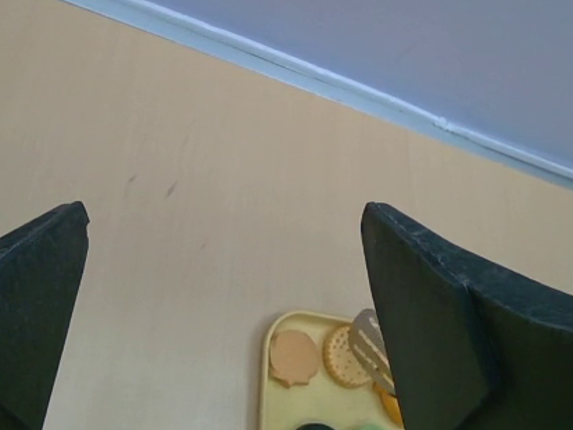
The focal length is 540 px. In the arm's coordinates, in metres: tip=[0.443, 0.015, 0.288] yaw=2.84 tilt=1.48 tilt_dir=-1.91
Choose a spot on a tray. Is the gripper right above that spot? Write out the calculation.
Tray: at (335, 405)
Spot straight below the gripper: (73, 383)
Error right in the image: about 0.200 m
Error up in the image: about -0.003 m
Image right, in the arm's axes = (cos(yaw), sin(yaw)) = (cos(2.84), sin(2.84)) = (-0.955, 0.297)
Image up, in the arm's axes = (-sin(yaw), cos(yaw)) = (-0.297, -0.955)
Move = error right * image right + error up * image up = 0.200 * (-0.955, 0.297) + (-0.003) * (-0.297, -0.955) = (-0.190, 0.062) m
Goal = tip + move = (0.443, 0.015) + (-0.190, 0.062) = (0.253, 0.077) m
Distance to move = sqrt((-0.190)^2 + 0.062^2) = 0.200 m
Lined up (within 0.02 m)? 0.200 >= 0.02, so no
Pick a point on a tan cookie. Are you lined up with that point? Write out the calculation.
Tan cookie: at (344, 368)
Spot straight below the gripper: (73, 383)
Error right in the image: about 0.206 m
Error up in the image: about 0.024 m
Image right, in the arm's axes = (cos(yaw), sin(yaw)) = (cos(2.84), sin(2.84)) = (-0.955, 0.297)
Image up, in the arm's axes = (-sin(yaw), cos(yaw)) = (-0.297, -0.955)
Move = error right * image right + error up * image up = 0.206 * (-0.955, 0.297) + 0.024 * (-0.297, -0.955) = (-0.204, 0.038) m
Goal = tip + move = (0.443, 0.015) + (-0.204, 0.038) = (0.239, 0.053) m
Distance to move = sqrt((-0.204)^2 + 0.038^2) = 0.208 m
Lined up (within 0.02 m)? 0.208 >= 0.02, so no
